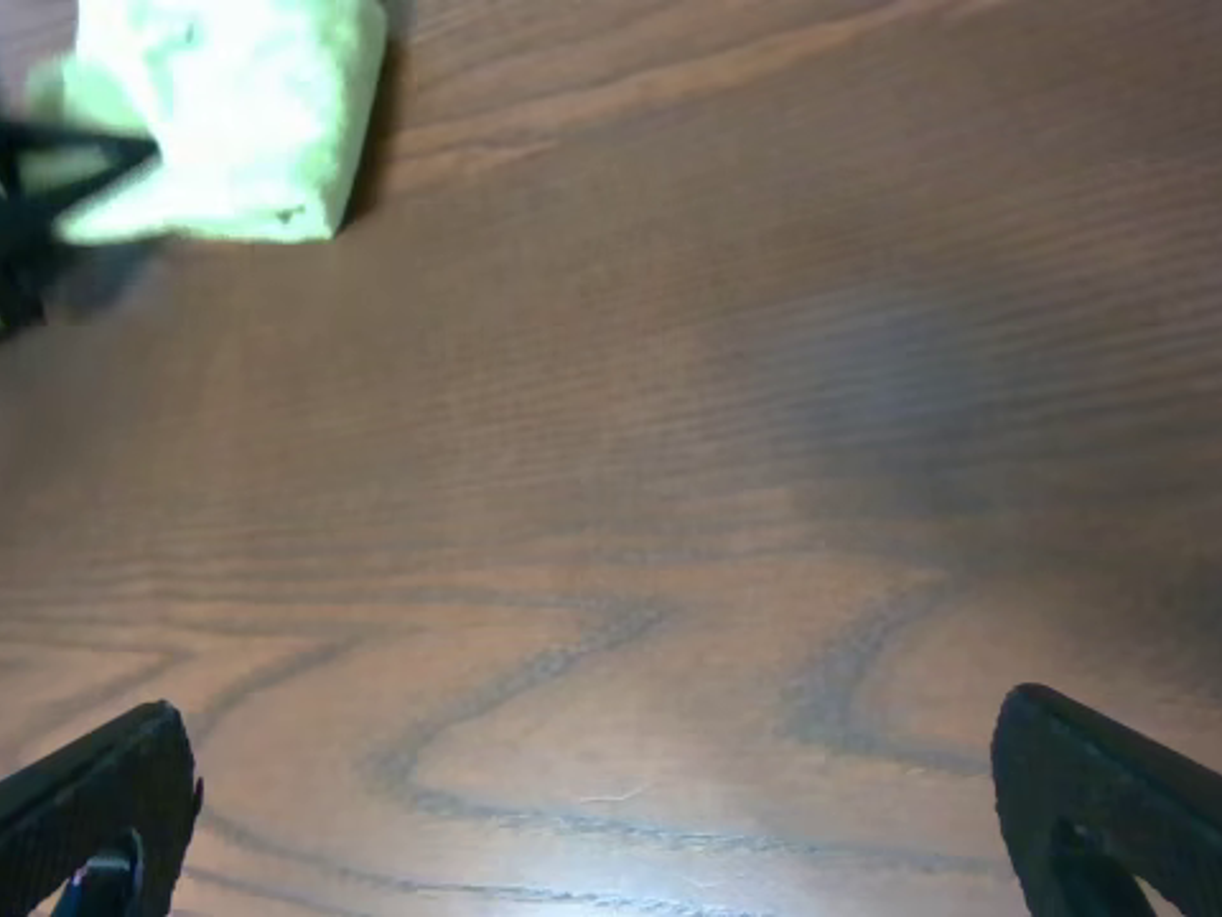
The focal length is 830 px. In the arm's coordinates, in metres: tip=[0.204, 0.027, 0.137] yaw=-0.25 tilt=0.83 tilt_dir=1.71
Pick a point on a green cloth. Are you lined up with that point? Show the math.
Green cloth: pixel (238, 77)
Going straight down, the gripper lands at: (786, 743)
Error right in the picture ≈ -0.200 m
Error up in the picture ≈ 0.263 m
Picture right, in the arm's axes = (cos(yaw), sin(yaw)) = (cos(-0.25), sin(-0.25)) = (0.969, -0.247)
Picture up, in the arm's axes = (-sin(yaw), cos(yaw)) = (0.247, 0.969)
Move = error right × picture right + error up × picture up = -0.200 × (0.969, -0.247) + 0.263 × (0.247, 0.969) = (-0.129, 0.304) m
New position = tip + move = (0.204, 0.027) + (-0.129, 0.304) = (0.075, 0.331) m
Length of the move = √((-0.129)² + 0.304²) = 0.330 m
Lined up (within 0.02 m)? 0.330 ≥ 0.02, so no
